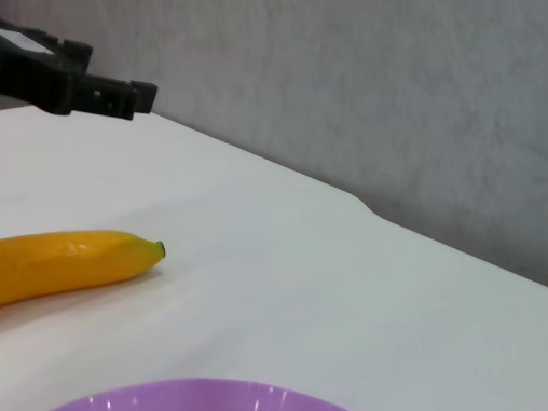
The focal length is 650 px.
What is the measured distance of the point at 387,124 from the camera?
25.14 inches

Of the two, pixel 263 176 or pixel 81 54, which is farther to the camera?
pixel 263 176

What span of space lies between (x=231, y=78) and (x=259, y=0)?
0.315ft

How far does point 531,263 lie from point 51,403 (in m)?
0.414

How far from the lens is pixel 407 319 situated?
464mm

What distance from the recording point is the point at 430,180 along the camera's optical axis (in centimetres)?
62.0

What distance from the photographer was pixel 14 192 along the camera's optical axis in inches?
22.85

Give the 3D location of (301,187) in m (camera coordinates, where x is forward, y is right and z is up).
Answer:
(0.672, 0.028, 0.019)

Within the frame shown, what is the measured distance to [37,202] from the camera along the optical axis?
57.0cm

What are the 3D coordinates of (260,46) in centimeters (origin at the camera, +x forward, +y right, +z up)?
(72.6, -1.4, 17.4)

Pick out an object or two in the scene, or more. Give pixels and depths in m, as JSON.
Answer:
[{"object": "banana", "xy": [46, 266], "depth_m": 0.426}, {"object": "white table", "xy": [311, 288], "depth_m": 0.488}]

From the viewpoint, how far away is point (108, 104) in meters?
0.376

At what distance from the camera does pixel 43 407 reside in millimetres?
348

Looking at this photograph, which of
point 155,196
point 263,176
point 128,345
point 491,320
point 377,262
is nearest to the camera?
point 128,345

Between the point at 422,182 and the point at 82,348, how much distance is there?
0.363 m

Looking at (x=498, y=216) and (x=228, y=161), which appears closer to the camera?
(x=498, y=216)

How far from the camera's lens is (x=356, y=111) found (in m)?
0.660

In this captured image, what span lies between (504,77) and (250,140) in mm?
313
